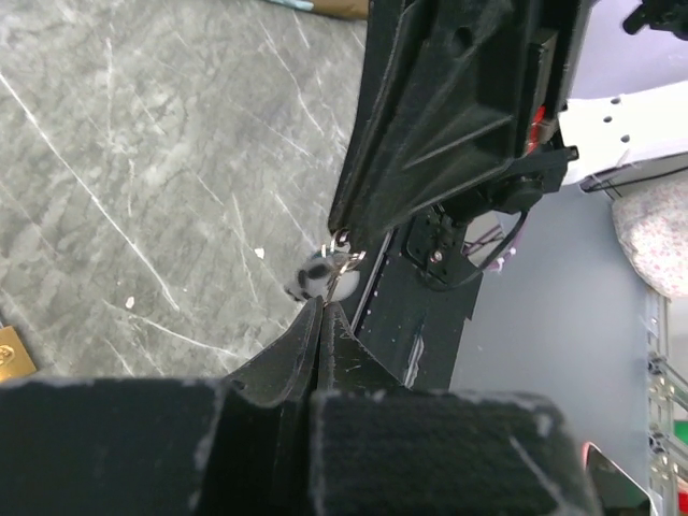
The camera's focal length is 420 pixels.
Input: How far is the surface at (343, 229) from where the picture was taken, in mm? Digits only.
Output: 164
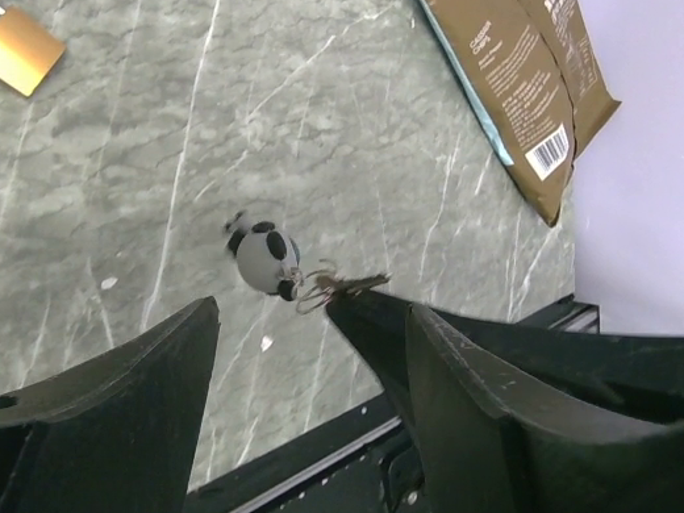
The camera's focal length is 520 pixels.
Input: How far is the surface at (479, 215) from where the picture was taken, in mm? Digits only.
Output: 472
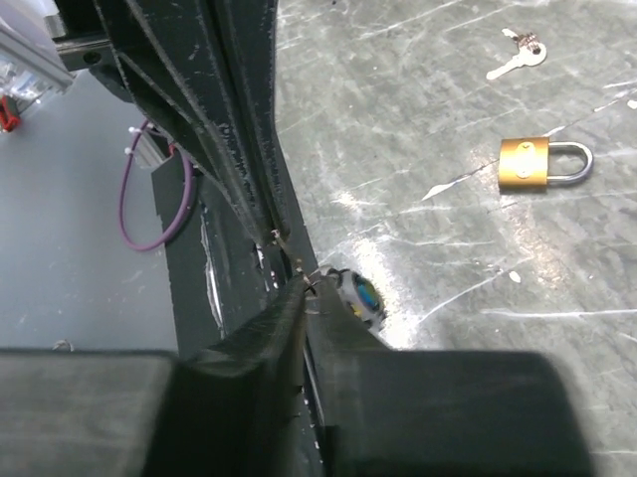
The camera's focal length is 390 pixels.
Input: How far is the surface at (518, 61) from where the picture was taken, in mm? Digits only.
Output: 311
